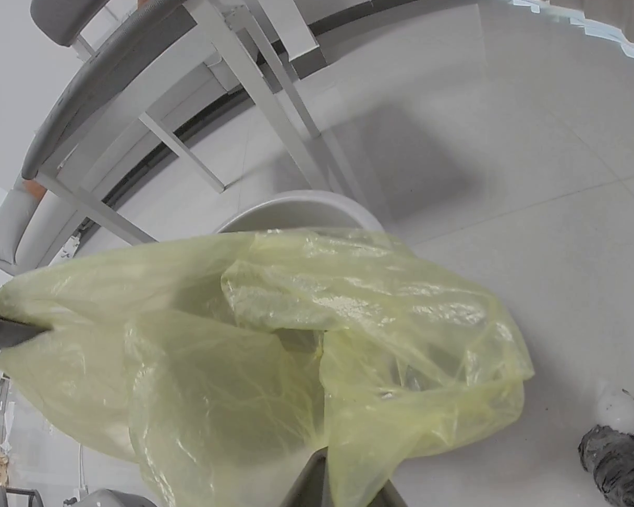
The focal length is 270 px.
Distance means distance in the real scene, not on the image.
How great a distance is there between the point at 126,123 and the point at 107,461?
821 millimetres

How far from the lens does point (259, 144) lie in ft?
2.99

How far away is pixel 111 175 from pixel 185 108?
1.882 feet

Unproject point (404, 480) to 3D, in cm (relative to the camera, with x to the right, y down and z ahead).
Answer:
(10.6, 27.5, 24.7)

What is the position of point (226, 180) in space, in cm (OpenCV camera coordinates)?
(-29.5, -24.6, 88.0)

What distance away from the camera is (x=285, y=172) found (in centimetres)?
73.3

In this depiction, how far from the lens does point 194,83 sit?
1019 millimetres

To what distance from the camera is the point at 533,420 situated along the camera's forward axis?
21.8 centimetres

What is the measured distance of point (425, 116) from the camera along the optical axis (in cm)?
60.6

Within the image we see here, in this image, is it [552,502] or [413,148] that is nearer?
[552,502]

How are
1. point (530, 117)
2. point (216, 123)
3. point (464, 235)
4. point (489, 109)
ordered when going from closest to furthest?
point (464, 235)
point (530, 117)
point (489, 109)
point (216, 123)

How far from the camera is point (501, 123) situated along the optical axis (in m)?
0.49

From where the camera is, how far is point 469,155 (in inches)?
18.95

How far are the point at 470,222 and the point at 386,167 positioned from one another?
22.6 cm

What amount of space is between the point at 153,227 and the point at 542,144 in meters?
1.23

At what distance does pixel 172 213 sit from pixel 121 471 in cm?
85.0

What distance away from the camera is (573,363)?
0.23 meters

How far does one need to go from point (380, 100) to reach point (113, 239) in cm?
136.8

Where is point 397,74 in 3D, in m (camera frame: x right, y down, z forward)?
(0.245, -0.591, 0.799)

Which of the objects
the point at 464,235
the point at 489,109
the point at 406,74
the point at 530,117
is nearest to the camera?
the point at 464,235

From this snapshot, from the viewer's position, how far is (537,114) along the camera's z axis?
46.8 centimetres

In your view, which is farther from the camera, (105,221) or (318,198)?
(105,221)

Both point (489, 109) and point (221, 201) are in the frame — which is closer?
point (489, 109)
